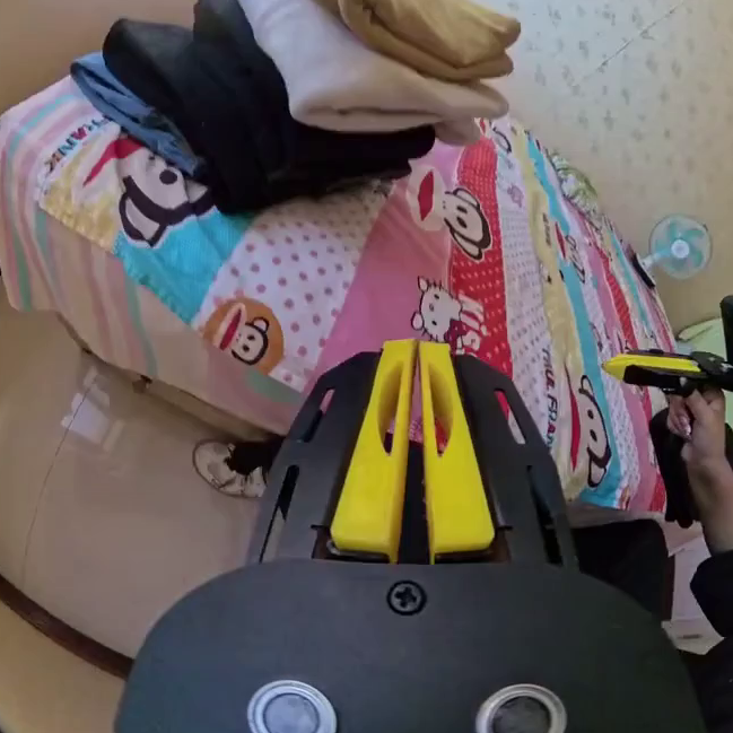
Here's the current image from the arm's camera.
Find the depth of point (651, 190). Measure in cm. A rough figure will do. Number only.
106
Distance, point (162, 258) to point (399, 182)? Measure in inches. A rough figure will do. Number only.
15
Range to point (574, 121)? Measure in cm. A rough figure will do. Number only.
100
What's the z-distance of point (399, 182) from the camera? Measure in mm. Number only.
454
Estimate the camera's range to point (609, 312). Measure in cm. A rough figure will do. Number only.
70
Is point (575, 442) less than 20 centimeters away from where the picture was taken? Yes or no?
no
